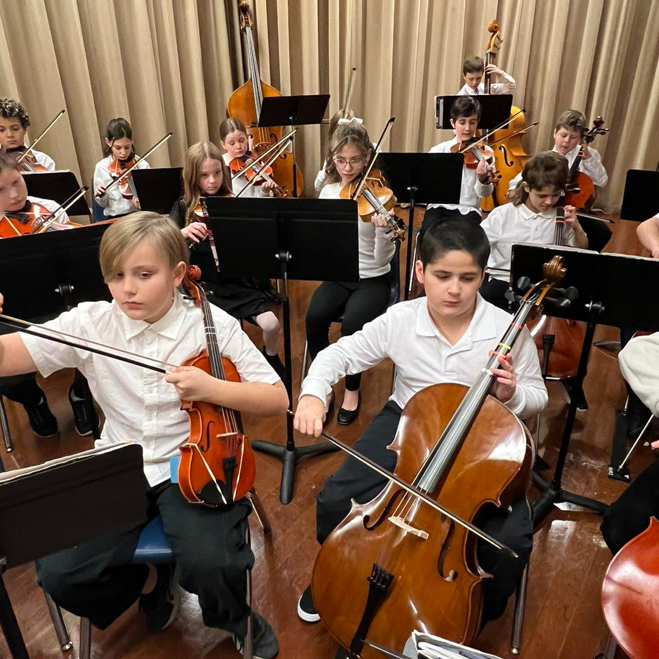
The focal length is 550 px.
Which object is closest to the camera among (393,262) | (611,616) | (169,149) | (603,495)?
(611,616)

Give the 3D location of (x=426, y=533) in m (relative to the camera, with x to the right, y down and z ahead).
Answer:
(0.22, 0.46, 1.24)

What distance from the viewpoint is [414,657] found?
3.30ft

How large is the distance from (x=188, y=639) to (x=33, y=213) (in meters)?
1.83

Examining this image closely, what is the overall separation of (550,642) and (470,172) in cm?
269

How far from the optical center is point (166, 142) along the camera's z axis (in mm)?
4566

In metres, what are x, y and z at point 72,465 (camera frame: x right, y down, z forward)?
(-0.43, 0.23, 0.92)

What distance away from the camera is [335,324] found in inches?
137

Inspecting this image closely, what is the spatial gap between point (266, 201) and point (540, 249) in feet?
2.93

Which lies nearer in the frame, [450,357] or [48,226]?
[450,357]

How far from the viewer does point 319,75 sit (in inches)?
221

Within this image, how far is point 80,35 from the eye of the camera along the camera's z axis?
3855mm

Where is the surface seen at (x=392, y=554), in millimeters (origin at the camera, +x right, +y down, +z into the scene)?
(143, 509, 1255)

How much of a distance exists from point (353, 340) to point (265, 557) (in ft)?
2.58

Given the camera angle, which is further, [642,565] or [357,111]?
[357,111]

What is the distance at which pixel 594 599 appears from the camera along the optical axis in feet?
5.55

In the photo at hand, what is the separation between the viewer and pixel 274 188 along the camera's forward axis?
338 cm

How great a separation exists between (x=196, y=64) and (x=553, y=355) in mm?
3766

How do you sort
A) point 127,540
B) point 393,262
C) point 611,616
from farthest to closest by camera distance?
point 393,262 > point 127,540 > point 611,616

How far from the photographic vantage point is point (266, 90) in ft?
15.0

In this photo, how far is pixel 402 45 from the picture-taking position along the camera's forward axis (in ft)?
18.8

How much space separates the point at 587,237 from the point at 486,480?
82.2 inches

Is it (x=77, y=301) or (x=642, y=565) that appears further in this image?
(x=77, y=301)
